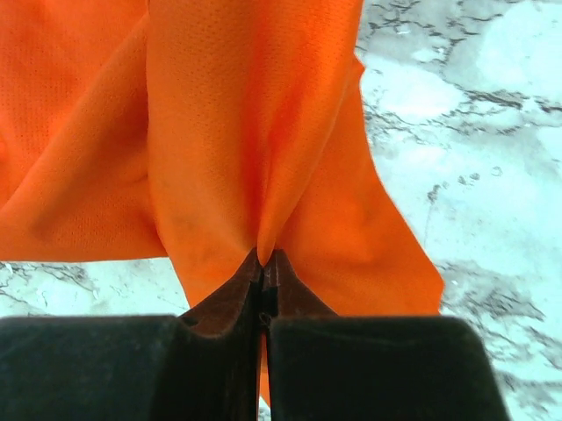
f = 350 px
How far back from the lens is the surface at (244, 81)? Give it in cm. Return JSON.
Answer: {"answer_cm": 11.7}
Is the surface at (220, 243) less than 29 centimetres away from where the picture was taken? Return JSON.
Answer: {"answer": true}
The surface at (220, 243) to the surface at (123, 117), how far? Give it in cm. Return JSON.
Answer: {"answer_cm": 6.5}
